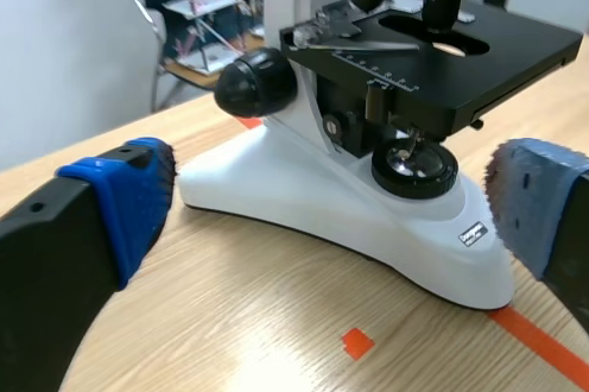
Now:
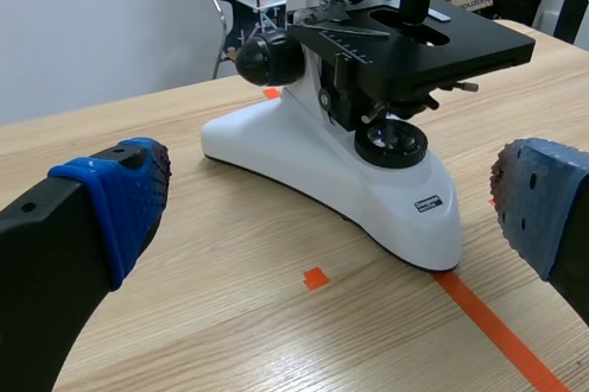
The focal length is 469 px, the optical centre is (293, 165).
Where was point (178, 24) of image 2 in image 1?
[105, 41]
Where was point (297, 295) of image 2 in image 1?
[342, 369]
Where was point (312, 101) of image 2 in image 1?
[310, 128]
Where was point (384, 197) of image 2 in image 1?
[423, 235]
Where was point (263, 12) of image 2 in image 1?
[198, 18]
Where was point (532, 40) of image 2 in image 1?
[579, 36]
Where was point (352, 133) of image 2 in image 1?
[365, 161]
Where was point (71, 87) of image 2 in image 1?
out of view
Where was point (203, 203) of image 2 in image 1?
[198, 267]
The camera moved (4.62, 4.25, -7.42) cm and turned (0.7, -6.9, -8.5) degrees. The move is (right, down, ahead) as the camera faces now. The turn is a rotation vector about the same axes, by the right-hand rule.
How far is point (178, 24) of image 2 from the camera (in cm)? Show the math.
Match in image 1: (105, 41)
Lens distortion: small
With the camera's turn undone = (105, 41) rotated by (-0.7, 6.9, 8.5) degrees = (187, 30)
Disparity in x = 187 - 178 = 9 px, too small to triangulate
Estimated depth ≈ 159.9 cm
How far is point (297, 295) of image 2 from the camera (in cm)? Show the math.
Match in image 1: (342, 369)
Lens distortion: small
With the camera's turn undone = (342, 369) rotated by (-0.7, 6.9, 8.5) degrees = (368, 389)
Disparity in y = 389 - 295 = 94 px
Pixels from centre = 389 - 165 = 224 px
Depth = (focal length * move down - pixels from centre * move ahead) / disparity = (469 * 4.25 - 224 * (-7.42)) / 94 = (1993.25 - (-1662.08)) / 94 = 3655.33 / 94 = 38.9 cm
